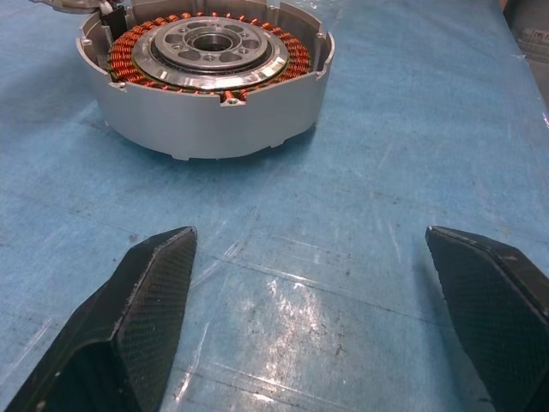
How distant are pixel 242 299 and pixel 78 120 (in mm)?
107

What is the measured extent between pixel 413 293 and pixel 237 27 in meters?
0.127

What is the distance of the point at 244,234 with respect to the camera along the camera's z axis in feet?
0.369

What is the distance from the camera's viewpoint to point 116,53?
5.00 inches

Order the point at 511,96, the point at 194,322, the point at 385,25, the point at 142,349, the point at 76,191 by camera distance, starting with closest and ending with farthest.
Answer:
the point at 142,349 → the point at 194,322 → the point at 76,191 → the point at 511,96 → the point at 385,25

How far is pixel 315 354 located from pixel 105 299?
55mm

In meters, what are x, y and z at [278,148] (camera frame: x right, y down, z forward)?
(0.001, -0.025, 0.142)

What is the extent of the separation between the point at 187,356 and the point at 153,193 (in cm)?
5.9

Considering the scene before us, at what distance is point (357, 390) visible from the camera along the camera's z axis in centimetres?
8.5

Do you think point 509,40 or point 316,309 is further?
point 509,40

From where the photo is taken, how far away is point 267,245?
111 millimetres

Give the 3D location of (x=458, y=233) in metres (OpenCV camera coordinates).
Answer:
(0.049, 0.007, 0.090)

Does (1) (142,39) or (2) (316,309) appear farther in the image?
(1) (142,39)

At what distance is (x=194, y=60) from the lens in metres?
0.126

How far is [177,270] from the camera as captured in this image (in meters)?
0.087

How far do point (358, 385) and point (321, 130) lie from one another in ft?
0.343

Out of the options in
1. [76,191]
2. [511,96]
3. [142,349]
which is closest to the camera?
[142,349]

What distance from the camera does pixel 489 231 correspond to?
123 millimetres

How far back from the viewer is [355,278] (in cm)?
10.6

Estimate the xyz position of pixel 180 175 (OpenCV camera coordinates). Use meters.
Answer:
(-0.036, -0.012, 0.127)

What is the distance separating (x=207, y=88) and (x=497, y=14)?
0.301 metres

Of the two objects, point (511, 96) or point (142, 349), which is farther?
point (511, 96)

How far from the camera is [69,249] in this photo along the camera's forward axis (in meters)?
0.103
